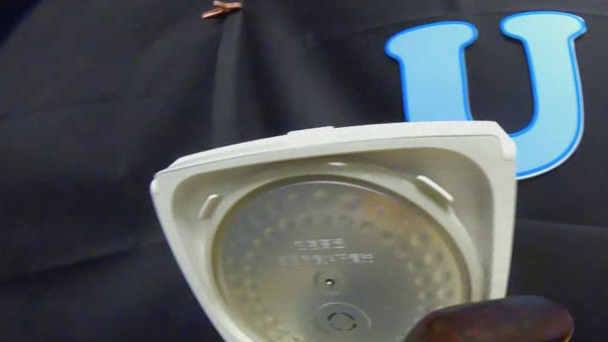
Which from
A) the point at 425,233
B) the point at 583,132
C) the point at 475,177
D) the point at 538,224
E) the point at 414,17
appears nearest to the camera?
the point at 475,177

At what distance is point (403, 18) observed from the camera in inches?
19.06

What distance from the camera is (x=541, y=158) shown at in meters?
0.36

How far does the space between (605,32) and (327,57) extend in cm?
46.1

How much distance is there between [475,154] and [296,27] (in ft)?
1.94

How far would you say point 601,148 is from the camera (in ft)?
0.96

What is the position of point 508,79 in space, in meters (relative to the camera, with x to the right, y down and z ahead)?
(0.280, -0.170, 0.384)

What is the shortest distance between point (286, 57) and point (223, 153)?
0.50 m

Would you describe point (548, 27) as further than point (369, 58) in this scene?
No

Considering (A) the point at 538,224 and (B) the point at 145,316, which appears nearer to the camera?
(A) the point at 538,224

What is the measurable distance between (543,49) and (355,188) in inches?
15.99

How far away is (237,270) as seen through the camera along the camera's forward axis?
0.23 metres

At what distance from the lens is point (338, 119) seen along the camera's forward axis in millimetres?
565

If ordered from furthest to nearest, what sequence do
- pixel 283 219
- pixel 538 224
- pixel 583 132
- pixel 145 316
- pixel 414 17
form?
pixel 145 316 > pixel 414 17 > pixel 538 224 > pixel 583 132 > pixel 283 219

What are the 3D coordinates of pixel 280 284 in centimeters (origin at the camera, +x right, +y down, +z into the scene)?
(-2.1, 9.0, 21.9)

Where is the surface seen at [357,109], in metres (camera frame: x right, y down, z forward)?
(0.088, -0.123, 0.548)

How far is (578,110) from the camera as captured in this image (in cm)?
31.3

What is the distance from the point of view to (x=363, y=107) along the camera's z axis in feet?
1.78

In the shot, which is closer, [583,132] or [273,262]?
[273,262]

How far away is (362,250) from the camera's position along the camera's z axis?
7.45 inches

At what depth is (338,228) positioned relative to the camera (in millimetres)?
190

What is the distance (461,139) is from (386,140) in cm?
3.7

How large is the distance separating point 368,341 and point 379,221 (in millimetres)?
119
